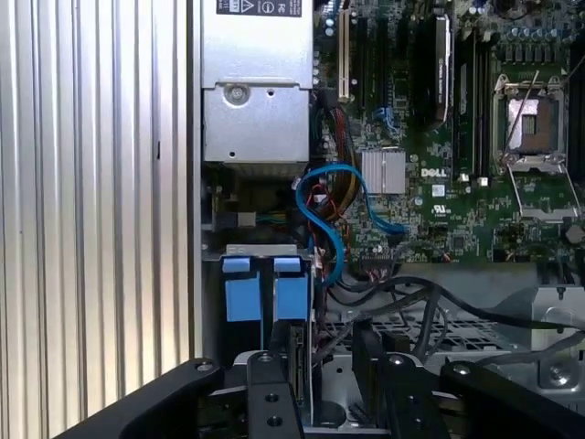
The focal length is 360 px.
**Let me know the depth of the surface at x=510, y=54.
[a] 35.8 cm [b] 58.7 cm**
[a] 35.8 cm

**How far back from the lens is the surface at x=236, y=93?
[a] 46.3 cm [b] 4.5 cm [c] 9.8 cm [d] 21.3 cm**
[d] 21.3 cm

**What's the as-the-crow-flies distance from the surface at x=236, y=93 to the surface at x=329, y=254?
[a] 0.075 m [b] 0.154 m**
[b] 0.154 m

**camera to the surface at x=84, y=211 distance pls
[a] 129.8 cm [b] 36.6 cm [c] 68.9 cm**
[b] 36.6 cm

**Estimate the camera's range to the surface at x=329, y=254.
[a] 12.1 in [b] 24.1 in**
[a] 12.1 in

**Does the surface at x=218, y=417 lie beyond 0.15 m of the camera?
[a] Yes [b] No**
[b] No

